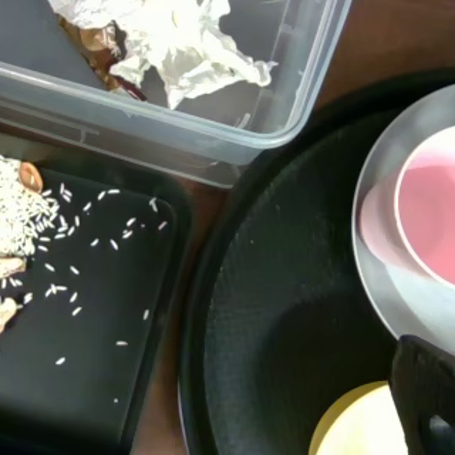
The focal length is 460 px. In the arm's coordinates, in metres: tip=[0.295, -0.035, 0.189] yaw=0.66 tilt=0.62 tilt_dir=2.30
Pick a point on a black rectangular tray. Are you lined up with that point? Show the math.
Black rectangular tray: pixel (33, 405)
Where the gripper would land if it went straight down: (182, 308)
Offset right in the image ≈ -0.091 m
Offset up in the image ≈ -0.061 m
Image right, in the arm's axes = (cos(yaw), sin(yaw)) = (cos(0.66), sin(0.66)) = (0.790, 0.613)
Image up, in the arm's axes = (-sin(yaw), cos(yaw)) = (-0.613, 0.790)
Move = offset right × image right + offset up × image up = -0.091 × (0.790, 0.613) + (-0.061) × (-0.613, 0.790) = (-0.034, -0.104) m
Target = tip + move = (0.295, -0.035) + (-0.034, -0.104) = (0.261, -0.139) m
Length of the move = √((-0.034)² + (-0.104)²) = 0.109 m
Lined up (within 0.02 m)? 0.109 ≥ 0.02, so no
